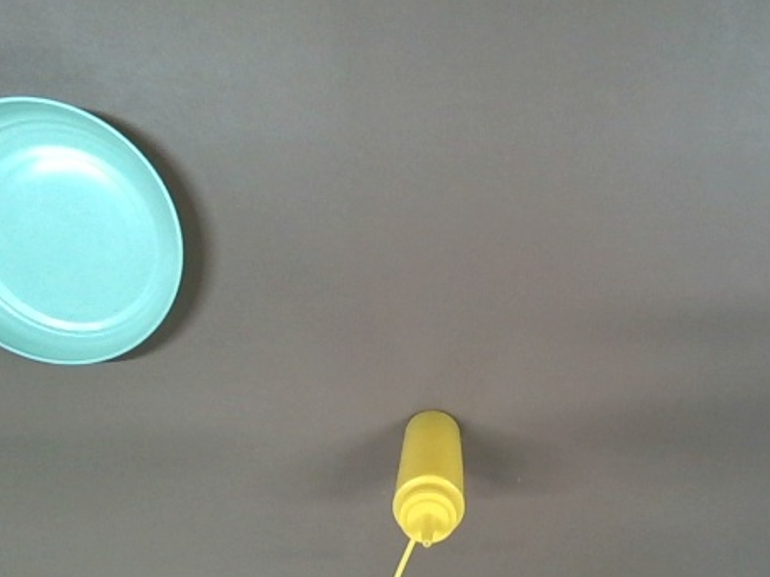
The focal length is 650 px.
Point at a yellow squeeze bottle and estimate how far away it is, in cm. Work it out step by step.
Location: (426, 475)
Edges: (393, 507), (464, 514)
Size in the image = sqrt((464 - 393)**2 + (514 - 507)**2) = 71 px
Physical size ~ 4.7 cm
Depth = focal length * physical size / size in the image = 650 * 4.7 / 71 = 43.0 cm
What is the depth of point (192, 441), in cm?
56.4
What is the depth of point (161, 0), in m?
0.46
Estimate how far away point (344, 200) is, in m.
0.51
